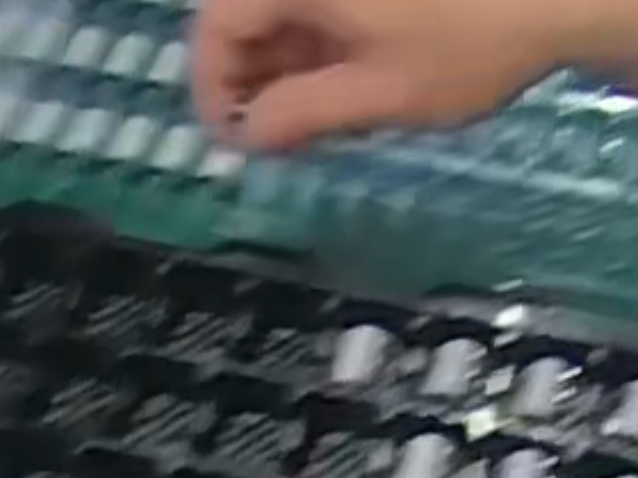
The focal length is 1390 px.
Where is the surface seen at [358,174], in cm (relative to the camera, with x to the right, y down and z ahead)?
(1.6, -2.5, 54.6)

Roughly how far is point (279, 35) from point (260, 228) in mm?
101

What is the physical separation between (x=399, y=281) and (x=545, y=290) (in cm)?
5.4

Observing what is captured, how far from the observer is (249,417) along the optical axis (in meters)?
0.496

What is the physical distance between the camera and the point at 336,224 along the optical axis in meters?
0.535

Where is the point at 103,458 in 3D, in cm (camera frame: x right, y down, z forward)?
(-7.3, 7.5, 48.5)

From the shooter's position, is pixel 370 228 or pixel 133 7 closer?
pixel 370 228

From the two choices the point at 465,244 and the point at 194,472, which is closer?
the point at 194,472

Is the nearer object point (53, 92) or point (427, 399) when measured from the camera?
point (427, 399)

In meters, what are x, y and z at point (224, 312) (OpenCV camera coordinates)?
(-0.034, 0.027, 0.512)

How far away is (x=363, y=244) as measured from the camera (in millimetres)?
528

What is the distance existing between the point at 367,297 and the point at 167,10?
0.620 feet

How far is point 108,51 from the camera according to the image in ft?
1.973

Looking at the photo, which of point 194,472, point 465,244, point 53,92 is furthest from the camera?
point 53,92

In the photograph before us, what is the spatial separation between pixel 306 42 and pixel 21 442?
0.169 m

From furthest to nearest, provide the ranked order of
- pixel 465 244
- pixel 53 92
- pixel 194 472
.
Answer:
pixel 53 92 > pixel 465 244 > pixel 194 472

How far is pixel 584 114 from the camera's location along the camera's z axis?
0.553 metres

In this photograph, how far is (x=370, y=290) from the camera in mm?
506

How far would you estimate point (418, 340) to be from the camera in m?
0.489

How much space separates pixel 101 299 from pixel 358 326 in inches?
3.99

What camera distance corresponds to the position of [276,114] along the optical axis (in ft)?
1.584

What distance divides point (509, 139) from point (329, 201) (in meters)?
0.076

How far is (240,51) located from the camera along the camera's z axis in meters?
0.483
